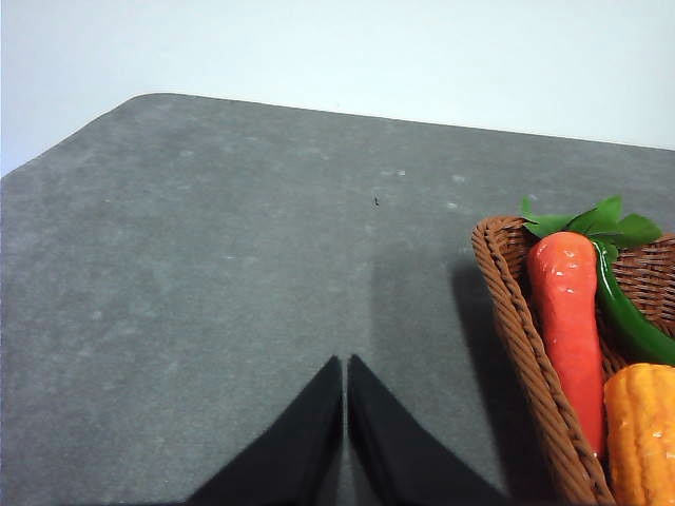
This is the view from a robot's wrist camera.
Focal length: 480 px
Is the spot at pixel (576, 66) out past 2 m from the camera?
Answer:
no
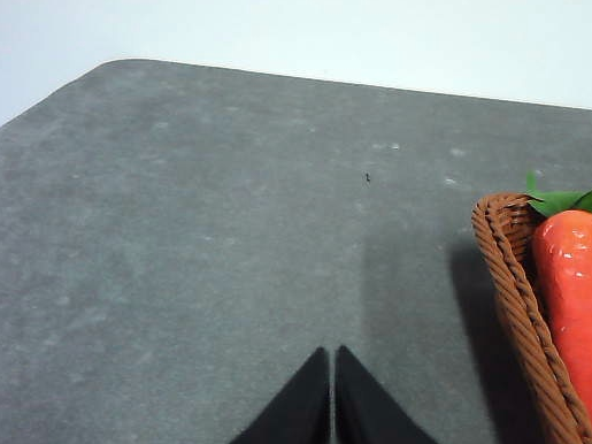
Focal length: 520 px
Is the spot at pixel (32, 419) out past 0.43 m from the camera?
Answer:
no
